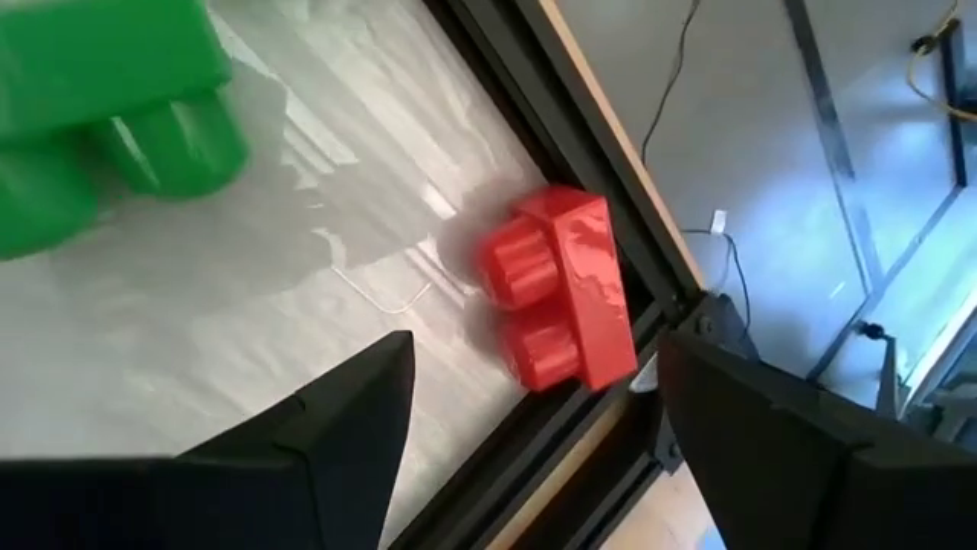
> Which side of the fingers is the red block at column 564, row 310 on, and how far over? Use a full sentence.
Taken left-right from the claw, the red block at column 564, row 310 is located 1.5 centimetres to the right.
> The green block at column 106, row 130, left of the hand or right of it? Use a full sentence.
Horizontally, the green block at column 106, row 130 is offset from the gripper to the left.
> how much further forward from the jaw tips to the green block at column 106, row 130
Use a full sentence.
The along-axis distance from the fingertips to the green block at column 106, row 130 works out to 0.8 centimetres.
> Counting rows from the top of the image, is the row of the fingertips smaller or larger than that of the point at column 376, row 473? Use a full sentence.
The row number is smaller for the fingertips.
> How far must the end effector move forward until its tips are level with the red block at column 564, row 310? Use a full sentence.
Only counting the approach direction, the red block at column 564, row 310 is forward of the fingertip plane by 5.3 centimetres.
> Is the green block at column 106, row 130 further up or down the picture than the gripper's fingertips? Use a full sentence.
In the picture, the green block at column 106, row 130 appears further up.
